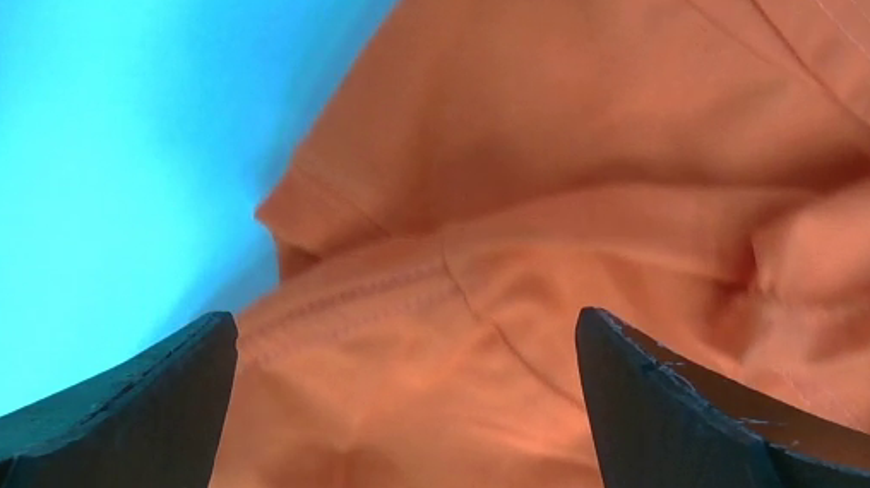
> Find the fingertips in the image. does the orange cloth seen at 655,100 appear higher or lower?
higher
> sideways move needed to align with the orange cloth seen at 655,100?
0.068 meters right
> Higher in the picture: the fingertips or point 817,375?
the fingertips
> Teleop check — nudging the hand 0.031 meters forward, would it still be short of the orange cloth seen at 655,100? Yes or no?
yes
